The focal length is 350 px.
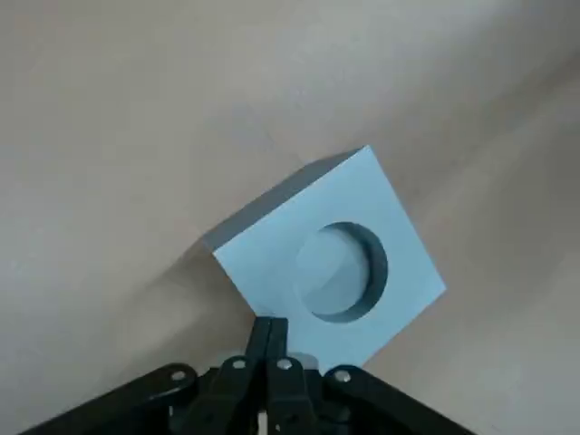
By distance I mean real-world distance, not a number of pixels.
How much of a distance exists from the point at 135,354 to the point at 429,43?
0.306m

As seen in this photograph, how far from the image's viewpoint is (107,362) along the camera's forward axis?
0.217m

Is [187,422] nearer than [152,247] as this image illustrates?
Yes

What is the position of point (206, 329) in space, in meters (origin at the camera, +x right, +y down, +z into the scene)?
(-0.057, 0.071, 0.234)

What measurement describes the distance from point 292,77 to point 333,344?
17.4cm

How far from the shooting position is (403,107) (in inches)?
10.47

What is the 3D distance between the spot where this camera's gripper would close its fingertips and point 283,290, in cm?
2.1

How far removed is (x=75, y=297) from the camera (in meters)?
0.210

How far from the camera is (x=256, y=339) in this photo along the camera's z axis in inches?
5.11

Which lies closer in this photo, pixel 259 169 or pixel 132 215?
pixel 132 215

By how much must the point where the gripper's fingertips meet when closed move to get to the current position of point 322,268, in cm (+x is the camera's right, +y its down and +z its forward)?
(2.4, -2.7, 2.7)

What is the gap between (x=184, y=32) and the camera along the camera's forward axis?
0.718ft

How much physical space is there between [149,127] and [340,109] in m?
0.129

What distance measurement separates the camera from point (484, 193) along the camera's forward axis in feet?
0.959

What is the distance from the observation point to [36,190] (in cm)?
20.1

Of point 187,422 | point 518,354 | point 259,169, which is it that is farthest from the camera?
point 518,354

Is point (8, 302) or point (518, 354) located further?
point (518, 354)

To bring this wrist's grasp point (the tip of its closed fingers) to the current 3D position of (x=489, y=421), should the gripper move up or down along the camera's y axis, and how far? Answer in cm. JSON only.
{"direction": "down", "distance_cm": 12.7}

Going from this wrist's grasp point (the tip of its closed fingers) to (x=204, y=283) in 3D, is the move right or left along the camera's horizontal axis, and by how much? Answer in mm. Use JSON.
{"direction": "left", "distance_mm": 49}

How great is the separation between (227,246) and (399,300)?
0.093 metres

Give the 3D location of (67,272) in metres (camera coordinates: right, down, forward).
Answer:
(-0.134, 0.030, 0.208)

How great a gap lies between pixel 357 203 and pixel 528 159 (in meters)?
0.223

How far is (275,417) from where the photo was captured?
0.256ft

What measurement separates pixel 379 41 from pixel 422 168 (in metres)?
0.100

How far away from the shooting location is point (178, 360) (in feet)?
0.754

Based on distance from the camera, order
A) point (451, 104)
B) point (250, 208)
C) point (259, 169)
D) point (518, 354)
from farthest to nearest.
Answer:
1. point (518, 354)
2. point (451, 104)
3. point (259, 169)
4. point (250, 208)

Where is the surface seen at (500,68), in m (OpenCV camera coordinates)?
(0.174, -0.128, 0.290)
